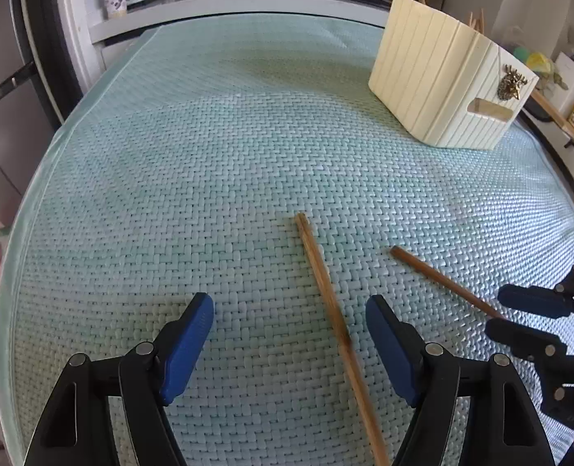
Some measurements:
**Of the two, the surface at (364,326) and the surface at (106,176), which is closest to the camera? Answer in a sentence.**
Comparing the surface at (364,326) with the surface at (106,176), the nearer to the camera is the surface at (364,326).

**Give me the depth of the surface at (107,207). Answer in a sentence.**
From the viewpoint of this photo, the surface at (107,207) is 5.6 inches away.

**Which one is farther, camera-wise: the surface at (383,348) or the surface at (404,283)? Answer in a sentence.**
Looking at the surface at (383,348) and the surface at (404,283), the one further back is the surface at (404,283).

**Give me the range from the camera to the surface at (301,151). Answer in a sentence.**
The z-distance from the camera to the surface at (301,151) is 7.2 inches.

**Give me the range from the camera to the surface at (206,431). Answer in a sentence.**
From the lens, the surface at (206,431) is about 3.4 inches away.

